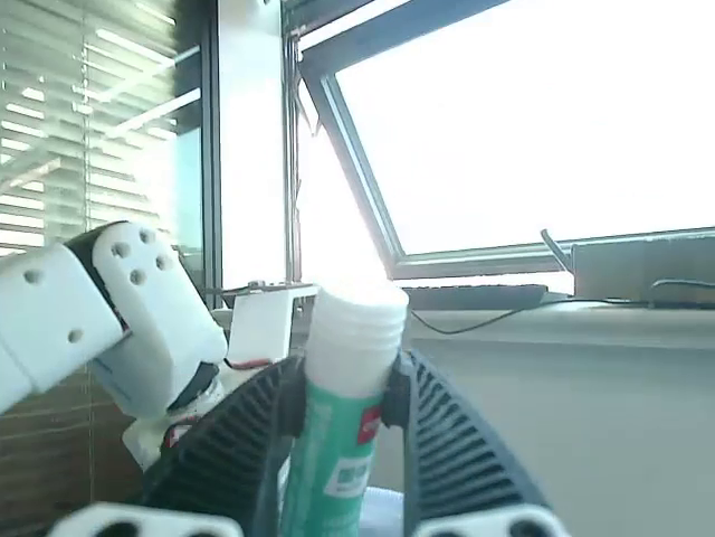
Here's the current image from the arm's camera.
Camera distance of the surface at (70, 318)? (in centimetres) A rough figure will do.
16 cm
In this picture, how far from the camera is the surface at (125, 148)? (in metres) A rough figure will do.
0.76 m
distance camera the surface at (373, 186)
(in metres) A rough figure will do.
1.08 m
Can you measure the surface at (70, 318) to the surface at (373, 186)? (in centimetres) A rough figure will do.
95 cm
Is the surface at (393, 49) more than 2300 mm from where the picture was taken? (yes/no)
No
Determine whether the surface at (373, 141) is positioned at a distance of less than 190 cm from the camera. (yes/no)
Yes
